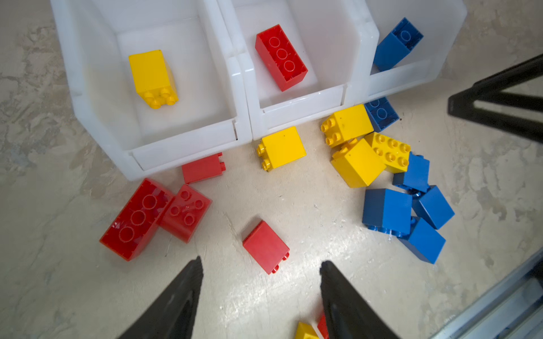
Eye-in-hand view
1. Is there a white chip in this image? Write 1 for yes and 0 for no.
0
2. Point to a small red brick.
(264, 244)
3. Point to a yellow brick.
(152, 78)
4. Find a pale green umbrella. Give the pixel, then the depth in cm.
No pale green umbrella in this image
